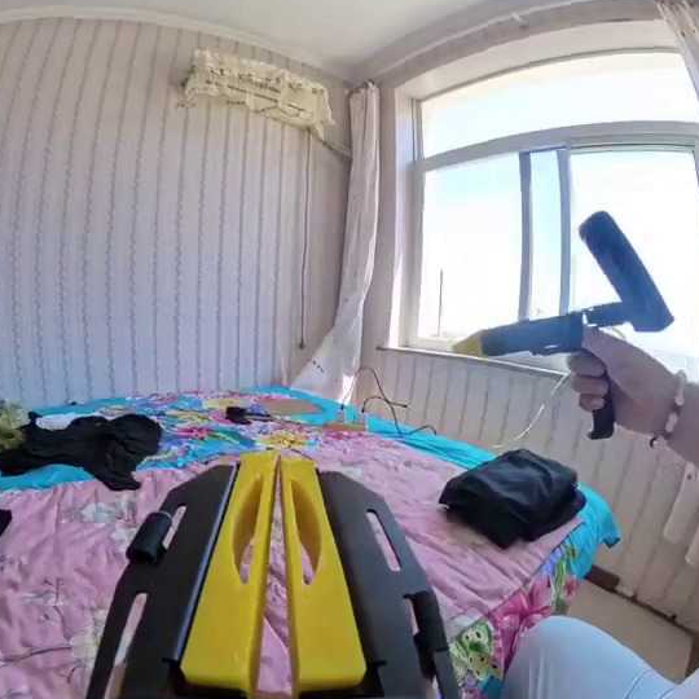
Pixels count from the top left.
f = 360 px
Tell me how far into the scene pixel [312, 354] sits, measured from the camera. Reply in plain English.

The depth of pixel [312, 354] is 249.1 centimeters.

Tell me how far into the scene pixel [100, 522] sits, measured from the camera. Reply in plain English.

The depth of pixel [100, 522] is 57.3 centimeters.

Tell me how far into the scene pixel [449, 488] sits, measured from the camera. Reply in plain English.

The depth of pixel [449, 488] is 81.6 centimeters.

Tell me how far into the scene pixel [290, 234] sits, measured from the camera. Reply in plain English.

The depth of pixel [290, 234] is 239.8 centimeters.

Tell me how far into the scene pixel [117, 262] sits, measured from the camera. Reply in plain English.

The depth of pixel [117, 262] is 172.1 centimeters.

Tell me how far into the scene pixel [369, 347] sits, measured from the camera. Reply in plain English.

The depth of pixel [369, 347] is 248.3 centimeters.

